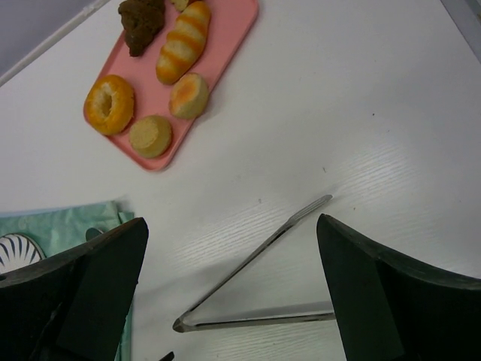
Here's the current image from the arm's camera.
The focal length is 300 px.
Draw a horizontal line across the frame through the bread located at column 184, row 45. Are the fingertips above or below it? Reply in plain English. In the frame, the fingertips are below the bread located at column 184, row 45.
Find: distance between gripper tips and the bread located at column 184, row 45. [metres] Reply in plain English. Distance from the claw tips to the bread located at column 184, row 45 is estimated at 0.360 m.
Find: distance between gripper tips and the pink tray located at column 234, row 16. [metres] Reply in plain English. Distance from the claw tips to the pink tray located at column 234, row 16 is estimated at 0.391 m.
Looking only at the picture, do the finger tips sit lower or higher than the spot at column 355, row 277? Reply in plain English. In the picture, the finger tips appear higher than the spot at column 355, row 277.
